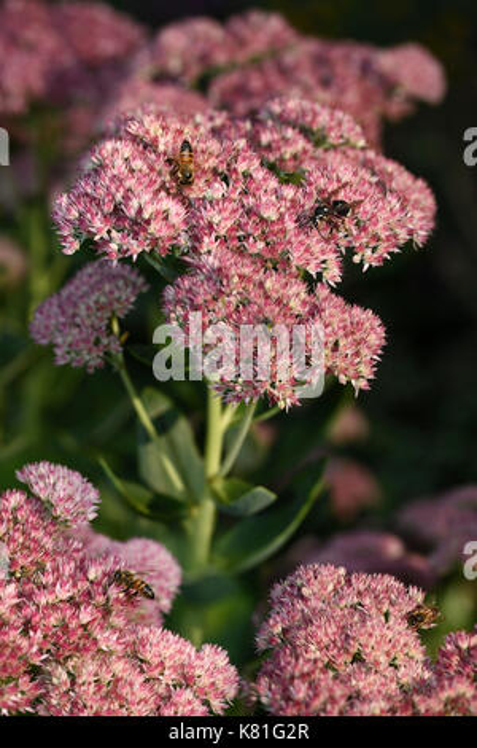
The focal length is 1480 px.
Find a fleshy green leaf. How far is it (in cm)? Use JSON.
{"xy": [264, 532], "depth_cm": 48.3}
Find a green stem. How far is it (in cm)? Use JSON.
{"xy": [210, 470], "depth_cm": 47.2}
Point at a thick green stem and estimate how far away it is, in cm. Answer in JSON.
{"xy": [148, 425], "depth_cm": 46.5}
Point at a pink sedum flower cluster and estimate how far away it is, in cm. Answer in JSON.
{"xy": [253, 222], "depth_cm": 41.7}
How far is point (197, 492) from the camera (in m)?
0.47
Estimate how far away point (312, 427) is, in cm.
53.1
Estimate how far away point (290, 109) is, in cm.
47.6
